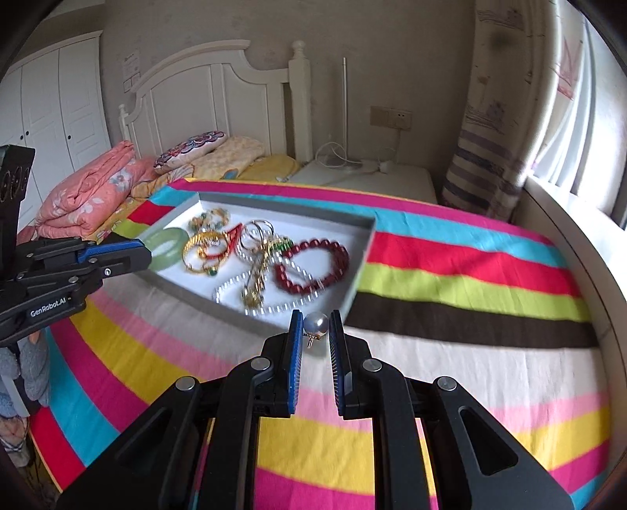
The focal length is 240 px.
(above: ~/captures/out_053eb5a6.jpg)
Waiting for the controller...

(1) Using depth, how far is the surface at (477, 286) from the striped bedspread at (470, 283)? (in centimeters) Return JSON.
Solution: {"value_cm": 1.0}
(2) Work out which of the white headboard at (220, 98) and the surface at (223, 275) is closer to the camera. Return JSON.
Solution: {"value": "surface at (223, 275)"}
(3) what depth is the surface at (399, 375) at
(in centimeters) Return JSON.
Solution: {"value_cm": 7.3}
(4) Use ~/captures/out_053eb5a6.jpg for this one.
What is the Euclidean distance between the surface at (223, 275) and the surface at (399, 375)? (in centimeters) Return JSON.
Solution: {"value_cm": 22.2}
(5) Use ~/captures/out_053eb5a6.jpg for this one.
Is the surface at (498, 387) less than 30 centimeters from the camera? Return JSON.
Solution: {"value": true}
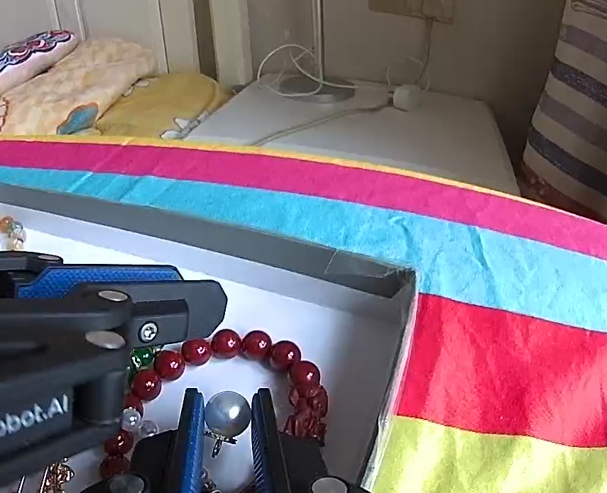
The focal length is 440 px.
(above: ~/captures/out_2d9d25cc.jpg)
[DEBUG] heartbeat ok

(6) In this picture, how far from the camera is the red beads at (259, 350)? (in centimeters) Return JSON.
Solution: {"value_cm": 15.7}
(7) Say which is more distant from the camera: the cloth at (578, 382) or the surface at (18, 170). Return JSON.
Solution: {"value": "surface at (18, 170)"}
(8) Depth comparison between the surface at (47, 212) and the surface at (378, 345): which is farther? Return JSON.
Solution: {"value": "surface at (47, 212)"}
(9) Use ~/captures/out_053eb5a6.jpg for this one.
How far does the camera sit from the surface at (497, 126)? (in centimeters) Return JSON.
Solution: {"value_cm": 46.6}
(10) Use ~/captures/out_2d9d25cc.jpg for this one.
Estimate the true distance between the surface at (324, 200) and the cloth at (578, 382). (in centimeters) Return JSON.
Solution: {"value_cm": 16.9}
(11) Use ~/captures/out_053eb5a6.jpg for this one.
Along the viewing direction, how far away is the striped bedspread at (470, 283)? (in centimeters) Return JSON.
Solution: {"value_cm": 22.7}
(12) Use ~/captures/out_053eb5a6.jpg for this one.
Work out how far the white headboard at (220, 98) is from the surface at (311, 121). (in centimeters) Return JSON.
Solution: {"value_cm": 50.6}
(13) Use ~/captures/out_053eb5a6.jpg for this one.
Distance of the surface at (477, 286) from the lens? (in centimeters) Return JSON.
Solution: {"value_cm": 22.3}
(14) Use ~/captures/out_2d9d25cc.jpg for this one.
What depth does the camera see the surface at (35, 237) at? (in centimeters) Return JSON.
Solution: {"value_cm": 21.6}
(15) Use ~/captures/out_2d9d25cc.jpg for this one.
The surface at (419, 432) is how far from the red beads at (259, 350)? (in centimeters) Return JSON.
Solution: {"value_cm": 6.7}
